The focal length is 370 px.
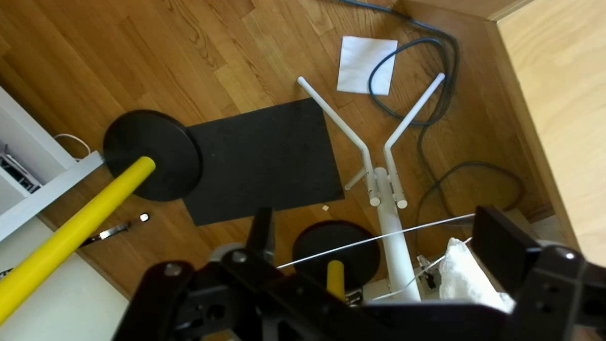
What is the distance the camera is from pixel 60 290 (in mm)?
1538

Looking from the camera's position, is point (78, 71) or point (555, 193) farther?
point (78, 71)

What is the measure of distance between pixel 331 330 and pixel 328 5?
3.738 ft

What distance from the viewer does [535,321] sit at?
0.08 meters

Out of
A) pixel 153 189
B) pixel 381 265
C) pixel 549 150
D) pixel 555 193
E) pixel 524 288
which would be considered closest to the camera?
pixel 524 288

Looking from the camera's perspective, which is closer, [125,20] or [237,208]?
[125,20]

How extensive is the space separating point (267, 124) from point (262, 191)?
11.24 inches

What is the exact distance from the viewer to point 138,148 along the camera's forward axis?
1.37 meters

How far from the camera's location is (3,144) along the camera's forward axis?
4.103ft

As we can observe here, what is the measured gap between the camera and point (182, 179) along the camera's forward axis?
55.76 inches

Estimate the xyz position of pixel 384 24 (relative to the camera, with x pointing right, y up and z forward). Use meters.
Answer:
(0.242, 0.432, 1.100)

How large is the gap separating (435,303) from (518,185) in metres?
1.44

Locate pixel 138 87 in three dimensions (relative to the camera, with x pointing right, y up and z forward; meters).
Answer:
(-0.566, 0.286, 1.281)

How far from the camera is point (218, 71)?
1.22 m

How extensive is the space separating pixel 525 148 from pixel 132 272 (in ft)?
5.59

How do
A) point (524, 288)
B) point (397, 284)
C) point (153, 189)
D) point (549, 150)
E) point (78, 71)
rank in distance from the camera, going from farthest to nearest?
point (153, 189) → point (78, 71) → point (397, 284) → point (549, 150) → point (524, 288)

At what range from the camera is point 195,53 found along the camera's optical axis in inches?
47.37

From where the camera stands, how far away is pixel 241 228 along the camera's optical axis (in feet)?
5.07

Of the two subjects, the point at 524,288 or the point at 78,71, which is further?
the point at 78,71

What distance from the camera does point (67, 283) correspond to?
157.6cm

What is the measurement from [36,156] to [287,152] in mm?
850

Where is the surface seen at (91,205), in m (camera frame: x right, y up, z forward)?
(-0.597, -0.100, 1.052)

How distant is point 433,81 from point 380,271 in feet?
2.73
